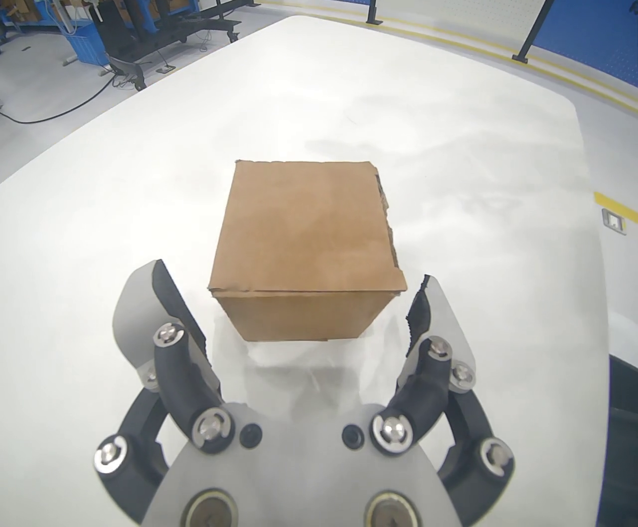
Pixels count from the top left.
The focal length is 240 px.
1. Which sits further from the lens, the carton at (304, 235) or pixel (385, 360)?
Pixel (385, 360).
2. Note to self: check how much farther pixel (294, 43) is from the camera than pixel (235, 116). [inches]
About 5.0 inches.
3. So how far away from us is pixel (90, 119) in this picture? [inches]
About 56.3 inches.
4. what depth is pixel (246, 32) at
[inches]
About 87.0 inches.
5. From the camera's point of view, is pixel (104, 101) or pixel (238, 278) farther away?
Pixel (104, 101).
